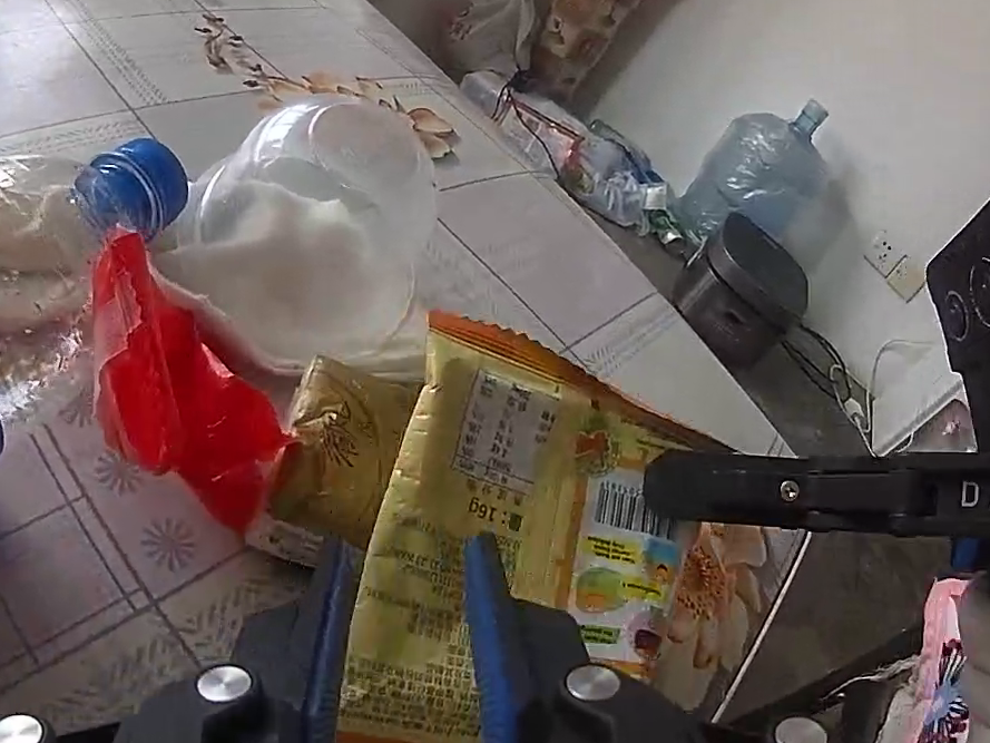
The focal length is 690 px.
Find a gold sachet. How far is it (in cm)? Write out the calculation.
Location: (335, 449)
Endpoints: (311, 530), (366, 369)
Size in pixels = √((366 - 311)² + (530 - 369)²) = 170 px
True size ≈ 4.4 cm
Depth = focal length × true size / size in pixels = 690 × 4.4 / 170 = 17.9 cm
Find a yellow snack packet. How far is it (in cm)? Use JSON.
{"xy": [519, 460], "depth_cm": 17.2}
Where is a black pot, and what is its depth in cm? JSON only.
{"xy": [742, 287], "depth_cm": 117.1}
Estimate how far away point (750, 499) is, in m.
0.160
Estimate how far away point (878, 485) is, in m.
0.133
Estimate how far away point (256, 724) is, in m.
0.074
